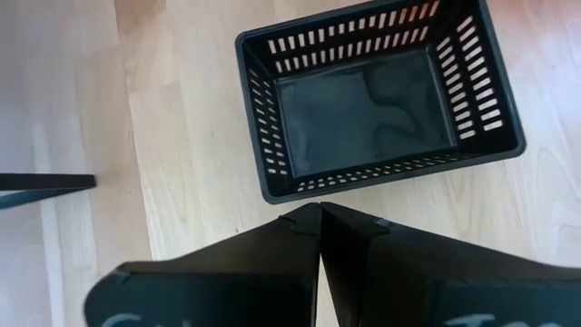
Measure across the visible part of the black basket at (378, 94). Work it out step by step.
Actual span ≈ 15.3 cm
Edges: (248, 117), (504, 67)
Apparent span = √((504 − 248)² + (117 − 67)²) = 261 px
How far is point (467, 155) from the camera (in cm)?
18.1
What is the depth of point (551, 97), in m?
0.217
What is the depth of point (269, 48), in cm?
19.8
